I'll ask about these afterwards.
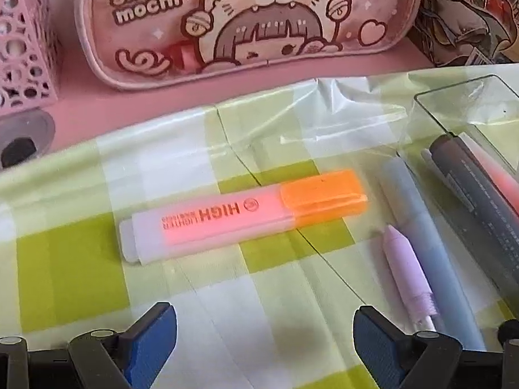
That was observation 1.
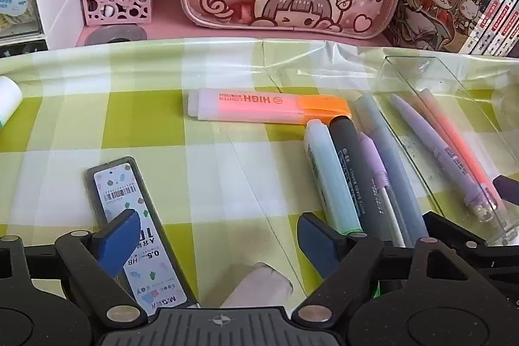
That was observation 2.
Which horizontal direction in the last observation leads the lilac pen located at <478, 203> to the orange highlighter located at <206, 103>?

left

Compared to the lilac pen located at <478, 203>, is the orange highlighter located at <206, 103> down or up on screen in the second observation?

up

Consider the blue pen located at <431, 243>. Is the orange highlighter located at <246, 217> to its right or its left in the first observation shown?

left

